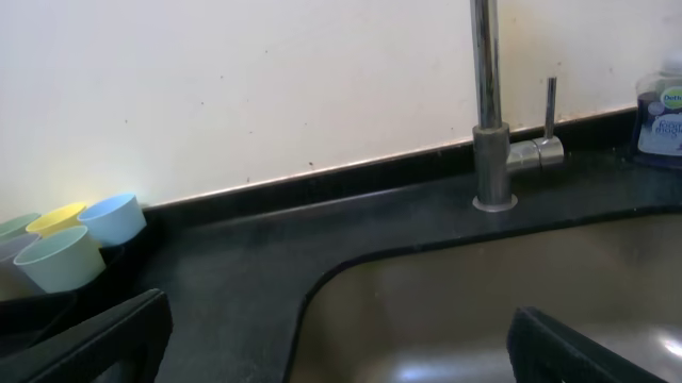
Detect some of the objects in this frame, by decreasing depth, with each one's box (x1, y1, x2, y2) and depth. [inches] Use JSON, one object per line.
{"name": "yellow cup", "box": [26, 203, 86, 238], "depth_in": 20.0}
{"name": "blue cup", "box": [78, 194, 146, 247], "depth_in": 18.2}
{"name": "metal sink", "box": [290, 215, 682, 383], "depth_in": 15.7}
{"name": "black tray", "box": [0, 216, 164, 357], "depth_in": 15.6}
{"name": "light green cup", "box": [14, 226, 105, 293], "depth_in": 15.3}
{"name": "hand soap bottle", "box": [631, 51, 682, 169], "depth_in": 15.2}
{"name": "chrome faucet", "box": [471, 0, 564, 212], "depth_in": 14.4}

